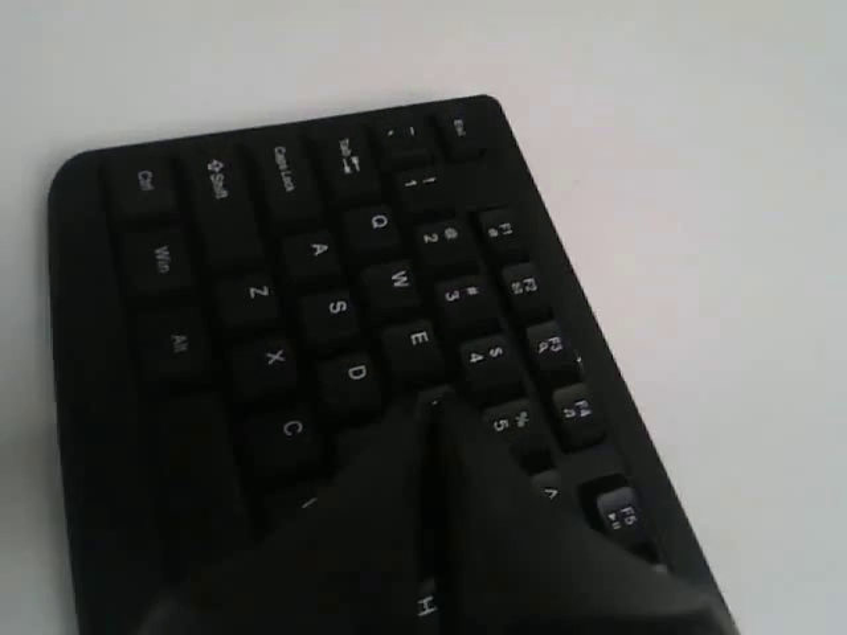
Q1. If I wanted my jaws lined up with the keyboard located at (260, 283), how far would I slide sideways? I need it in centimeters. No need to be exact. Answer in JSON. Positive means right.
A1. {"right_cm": -4}

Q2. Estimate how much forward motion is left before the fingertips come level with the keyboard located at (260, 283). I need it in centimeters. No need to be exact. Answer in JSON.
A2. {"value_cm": 6}

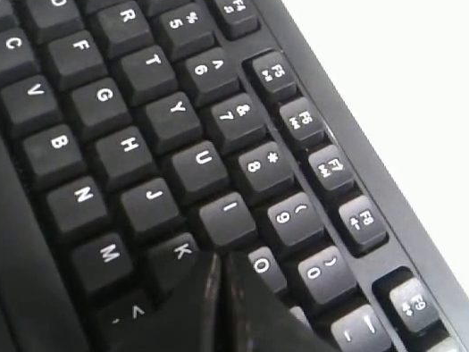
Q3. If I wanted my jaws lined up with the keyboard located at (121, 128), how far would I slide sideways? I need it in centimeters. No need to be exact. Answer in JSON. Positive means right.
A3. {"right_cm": -3}

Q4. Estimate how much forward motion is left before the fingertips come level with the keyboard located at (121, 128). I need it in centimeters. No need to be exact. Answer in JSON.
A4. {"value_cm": 4}

